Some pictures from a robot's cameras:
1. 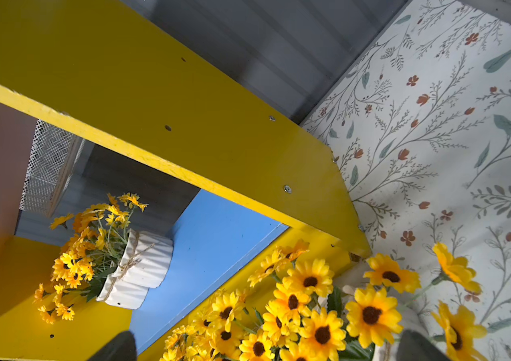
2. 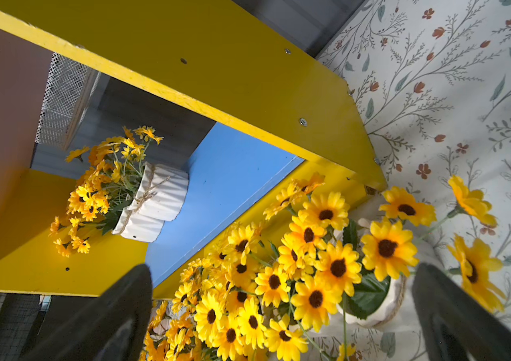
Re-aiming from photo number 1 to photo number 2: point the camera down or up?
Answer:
Down.
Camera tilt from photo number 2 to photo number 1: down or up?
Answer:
Up.
